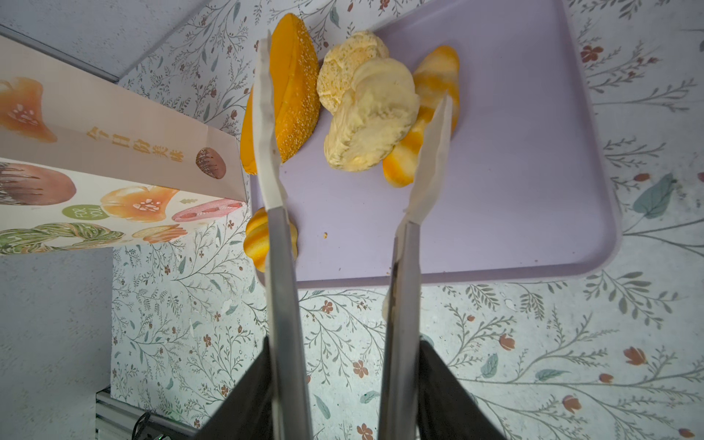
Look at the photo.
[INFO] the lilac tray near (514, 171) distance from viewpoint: 0.222 m
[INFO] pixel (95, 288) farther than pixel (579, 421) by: 0.404 m
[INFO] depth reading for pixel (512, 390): 0.215 m
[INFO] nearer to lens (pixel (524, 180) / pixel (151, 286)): Pixel (524, 180)
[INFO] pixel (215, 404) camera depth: 0.387 m
